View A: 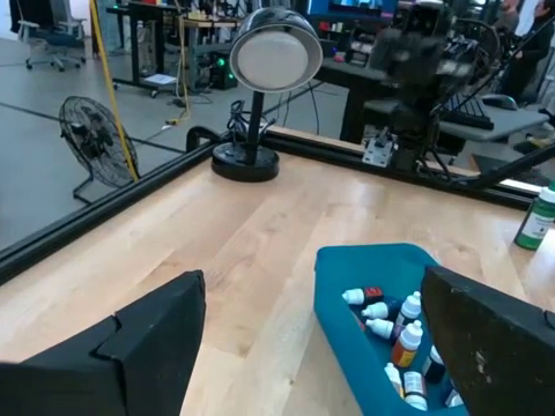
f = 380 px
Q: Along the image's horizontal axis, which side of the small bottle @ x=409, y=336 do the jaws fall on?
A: left
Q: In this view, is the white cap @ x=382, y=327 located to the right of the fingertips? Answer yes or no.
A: yes
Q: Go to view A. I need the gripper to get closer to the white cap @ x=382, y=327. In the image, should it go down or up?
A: down
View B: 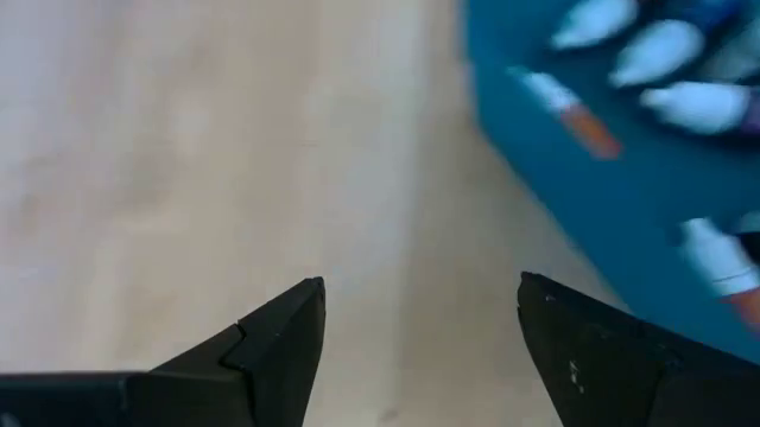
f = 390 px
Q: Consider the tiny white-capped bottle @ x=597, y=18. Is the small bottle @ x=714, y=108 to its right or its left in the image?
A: right
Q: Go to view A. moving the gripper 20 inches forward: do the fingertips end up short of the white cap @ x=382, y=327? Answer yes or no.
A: no
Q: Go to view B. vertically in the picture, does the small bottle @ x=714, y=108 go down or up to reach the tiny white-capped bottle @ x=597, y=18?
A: up
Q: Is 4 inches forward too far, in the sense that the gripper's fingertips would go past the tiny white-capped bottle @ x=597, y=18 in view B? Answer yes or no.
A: yes
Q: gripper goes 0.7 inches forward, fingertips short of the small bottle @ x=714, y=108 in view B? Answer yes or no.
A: yes
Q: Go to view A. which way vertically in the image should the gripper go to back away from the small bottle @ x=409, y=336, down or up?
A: up
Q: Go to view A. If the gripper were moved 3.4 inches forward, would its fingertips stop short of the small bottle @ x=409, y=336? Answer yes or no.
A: yes
